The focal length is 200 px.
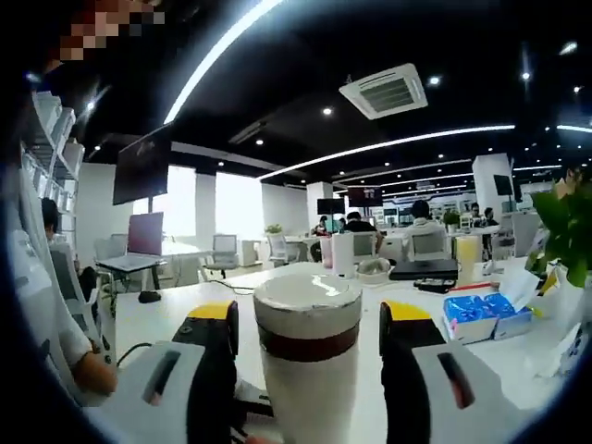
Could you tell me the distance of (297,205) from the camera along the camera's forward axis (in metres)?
6.563

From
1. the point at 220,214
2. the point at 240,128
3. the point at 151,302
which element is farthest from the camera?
the point at 220,214

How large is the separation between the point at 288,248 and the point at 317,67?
313.1 cm

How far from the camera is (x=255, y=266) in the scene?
4.407m

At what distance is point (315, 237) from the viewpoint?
4093 millimetres

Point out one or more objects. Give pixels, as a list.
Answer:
- cup lid (306,302)

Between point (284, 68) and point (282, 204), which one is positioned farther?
point (282, 204)

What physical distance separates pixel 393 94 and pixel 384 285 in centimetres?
243.1

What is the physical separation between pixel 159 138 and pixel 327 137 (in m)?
3.767

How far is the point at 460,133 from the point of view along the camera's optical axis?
3173 mm

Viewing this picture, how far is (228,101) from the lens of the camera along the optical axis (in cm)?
252.4

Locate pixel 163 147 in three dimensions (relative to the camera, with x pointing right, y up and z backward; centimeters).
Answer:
(-67.1, 32.2, -69.2)

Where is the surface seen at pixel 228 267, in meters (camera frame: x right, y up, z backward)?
(-1.242, -0.828, -2.879)

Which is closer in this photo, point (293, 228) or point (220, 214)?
point (220, 214)

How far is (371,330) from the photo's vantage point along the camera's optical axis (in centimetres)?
38.7

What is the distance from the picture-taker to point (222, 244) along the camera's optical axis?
3087 millimetres

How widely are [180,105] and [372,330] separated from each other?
2883mm

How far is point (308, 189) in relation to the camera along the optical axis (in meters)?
6.553
